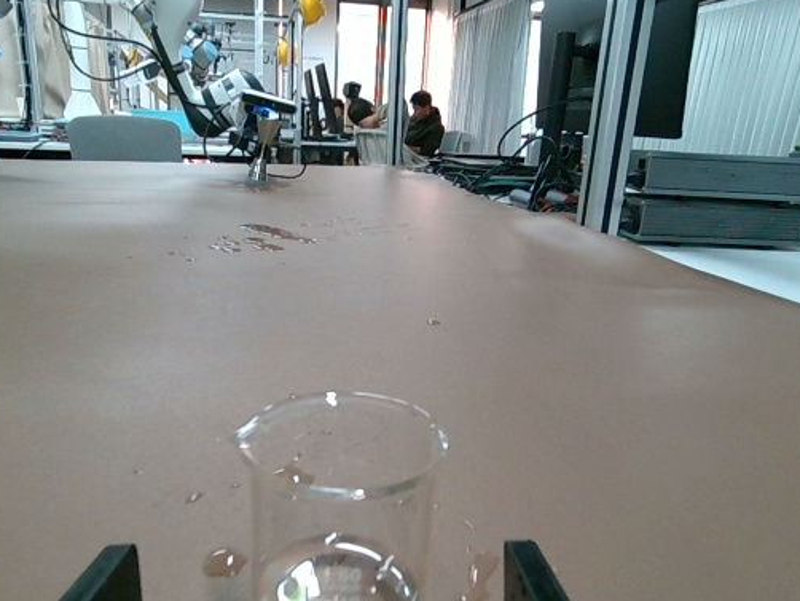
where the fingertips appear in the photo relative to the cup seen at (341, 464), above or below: below
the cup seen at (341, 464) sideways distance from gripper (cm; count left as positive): -0.2
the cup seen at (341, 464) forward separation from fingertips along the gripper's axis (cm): 9.0
